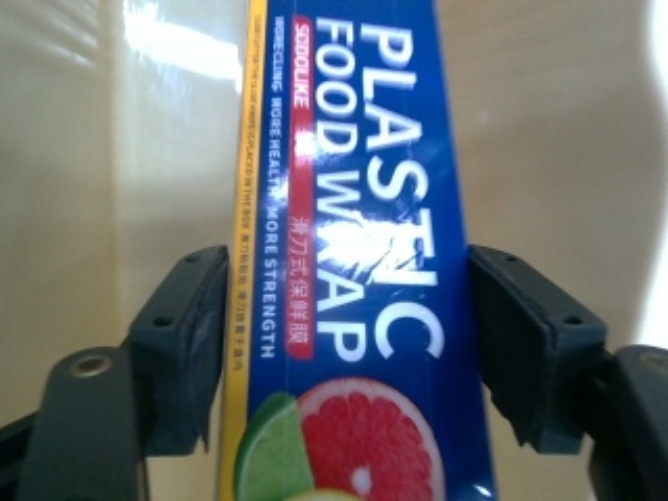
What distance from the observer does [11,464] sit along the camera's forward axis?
0.058m

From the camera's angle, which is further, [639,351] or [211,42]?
[211,42]

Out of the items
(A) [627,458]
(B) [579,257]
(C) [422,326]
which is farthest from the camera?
(B) [579,257]

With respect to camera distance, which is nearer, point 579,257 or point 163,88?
point 163,88

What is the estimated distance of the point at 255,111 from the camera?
92 millimetres

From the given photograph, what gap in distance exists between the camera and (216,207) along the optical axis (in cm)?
22.3

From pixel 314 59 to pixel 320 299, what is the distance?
0.172ft

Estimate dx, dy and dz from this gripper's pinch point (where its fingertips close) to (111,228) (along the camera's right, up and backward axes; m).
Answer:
(-0.104, 0.018, -0.088)

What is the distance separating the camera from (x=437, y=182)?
0.323ft

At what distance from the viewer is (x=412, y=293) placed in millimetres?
90

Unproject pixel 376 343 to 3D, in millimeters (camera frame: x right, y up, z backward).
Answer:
(8, -17, -86)

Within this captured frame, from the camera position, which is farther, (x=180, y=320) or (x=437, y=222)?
(x=437, y=222)

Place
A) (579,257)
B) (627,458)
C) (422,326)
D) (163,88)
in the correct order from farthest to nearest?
(579,257)
(163,88)
(422,326)
(627,458)

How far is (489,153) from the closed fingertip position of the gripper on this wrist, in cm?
18.3

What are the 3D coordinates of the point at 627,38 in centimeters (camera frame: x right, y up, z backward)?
(16.6, 12.1, -26.8)

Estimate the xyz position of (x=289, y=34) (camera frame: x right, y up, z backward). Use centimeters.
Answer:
(-1.0, 4.8, -10.0)

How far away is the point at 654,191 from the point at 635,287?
2.53 inches

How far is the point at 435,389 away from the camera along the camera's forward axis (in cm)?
8.6

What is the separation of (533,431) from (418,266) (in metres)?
0.035

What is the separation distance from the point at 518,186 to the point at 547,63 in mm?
69

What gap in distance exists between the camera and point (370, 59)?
103 mm

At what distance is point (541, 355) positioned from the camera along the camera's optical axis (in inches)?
2.93

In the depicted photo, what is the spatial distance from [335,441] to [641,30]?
0.304 meters

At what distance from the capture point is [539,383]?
0.075 meters

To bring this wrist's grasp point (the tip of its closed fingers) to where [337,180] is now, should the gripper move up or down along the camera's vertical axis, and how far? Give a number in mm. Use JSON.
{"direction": "up", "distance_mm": 22}

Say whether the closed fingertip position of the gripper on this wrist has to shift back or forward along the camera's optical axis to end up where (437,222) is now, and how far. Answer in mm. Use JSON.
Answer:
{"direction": "back", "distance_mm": 18}

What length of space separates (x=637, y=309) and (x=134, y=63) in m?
0.345
